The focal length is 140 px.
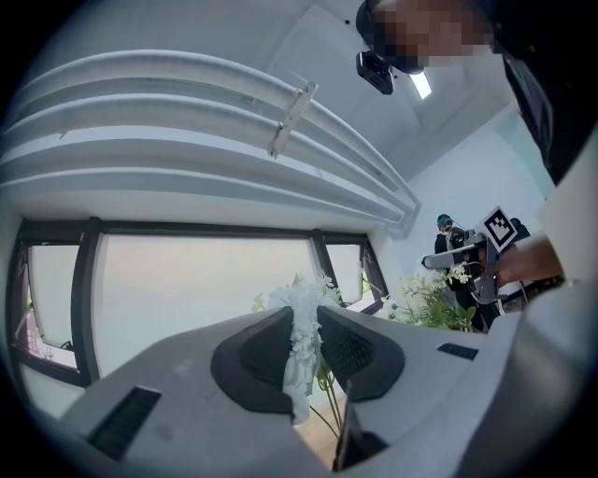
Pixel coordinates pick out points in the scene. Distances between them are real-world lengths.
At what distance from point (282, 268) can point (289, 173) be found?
0.68m

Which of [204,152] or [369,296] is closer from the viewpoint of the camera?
[204,152]

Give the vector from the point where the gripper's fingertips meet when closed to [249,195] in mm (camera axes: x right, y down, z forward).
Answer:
(-291, -292, 621)

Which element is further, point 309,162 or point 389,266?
point 389,266

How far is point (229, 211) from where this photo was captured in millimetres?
754

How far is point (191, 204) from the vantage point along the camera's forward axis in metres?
0.61

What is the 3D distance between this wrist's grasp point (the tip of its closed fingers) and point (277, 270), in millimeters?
932

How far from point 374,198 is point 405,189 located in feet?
1.30

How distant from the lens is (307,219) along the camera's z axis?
43.12 inches

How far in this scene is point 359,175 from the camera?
3.377 ft

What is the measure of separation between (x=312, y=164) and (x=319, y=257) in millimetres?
746

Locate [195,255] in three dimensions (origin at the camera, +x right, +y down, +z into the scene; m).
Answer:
(-0.634, 0.100, 0.738)

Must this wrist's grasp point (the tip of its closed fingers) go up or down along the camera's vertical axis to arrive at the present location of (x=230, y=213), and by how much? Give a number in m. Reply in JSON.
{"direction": "up", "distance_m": 0.204}

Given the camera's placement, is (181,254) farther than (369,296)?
No

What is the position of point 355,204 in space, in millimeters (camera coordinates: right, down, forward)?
(577, -357, 1404)

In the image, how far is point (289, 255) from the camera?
43.92 inches

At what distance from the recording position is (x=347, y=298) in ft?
4.74

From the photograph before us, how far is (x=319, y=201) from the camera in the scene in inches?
42.35

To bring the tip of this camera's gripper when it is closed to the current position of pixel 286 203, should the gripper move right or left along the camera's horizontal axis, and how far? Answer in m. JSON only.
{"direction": "left", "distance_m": 0.096}

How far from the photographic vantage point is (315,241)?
4.144ft

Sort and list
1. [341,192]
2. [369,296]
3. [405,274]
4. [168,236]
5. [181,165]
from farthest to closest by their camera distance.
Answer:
1. [369,296]
2. [405,274]
3. [341,192]
4. [168,236]
5. [181,165]

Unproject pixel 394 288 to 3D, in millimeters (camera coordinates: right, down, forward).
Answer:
(1117, 585, 1442)

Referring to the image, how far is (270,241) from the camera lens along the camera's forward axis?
3.526 feet

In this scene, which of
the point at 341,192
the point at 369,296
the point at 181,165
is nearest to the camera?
the point at 181,165

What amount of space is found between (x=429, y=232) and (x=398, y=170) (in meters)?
1.29

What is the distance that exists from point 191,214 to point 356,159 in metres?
2.28

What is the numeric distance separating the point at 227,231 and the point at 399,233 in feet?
7.91
